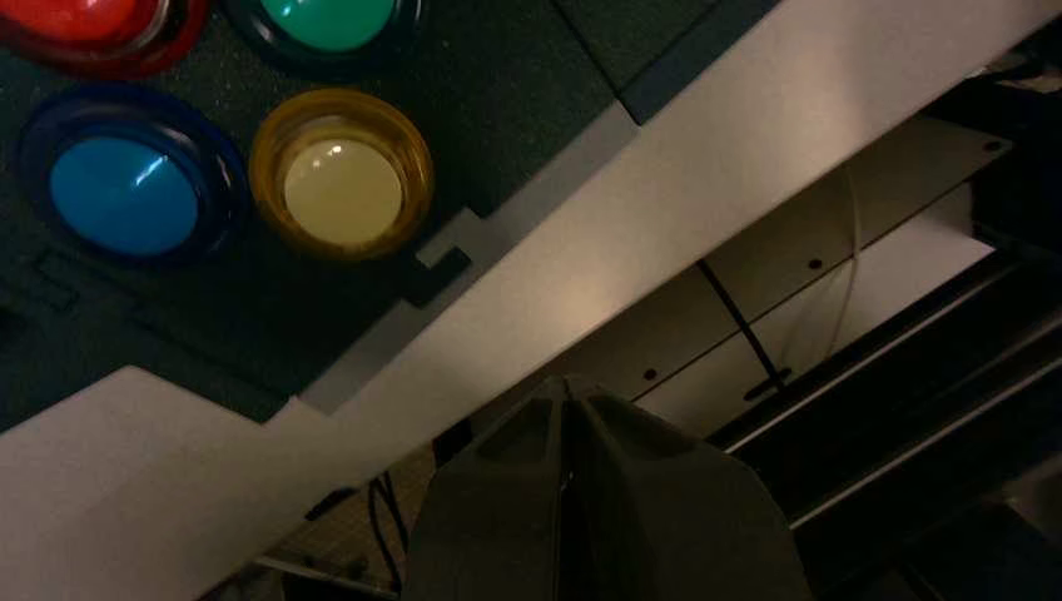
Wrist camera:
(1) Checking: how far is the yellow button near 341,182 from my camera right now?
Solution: 9 centimeters
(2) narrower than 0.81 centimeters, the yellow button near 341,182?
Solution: no
